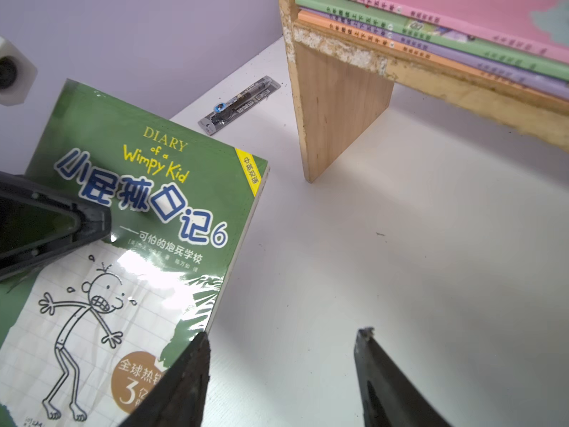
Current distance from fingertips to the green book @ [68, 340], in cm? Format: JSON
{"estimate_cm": 16.3}
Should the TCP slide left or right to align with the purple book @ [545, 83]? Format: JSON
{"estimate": "right"}
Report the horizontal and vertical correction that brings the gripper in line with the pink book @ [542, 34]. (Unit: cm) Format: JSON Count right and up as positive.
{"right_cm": 11.6, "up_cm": 10.5}
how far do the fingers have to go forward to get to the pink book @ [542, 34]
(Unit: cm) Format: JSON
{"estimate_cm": 6.5}
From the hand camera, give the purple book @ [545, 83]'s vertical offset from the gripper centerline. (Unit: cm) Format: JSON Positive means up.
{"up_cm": 8.7}
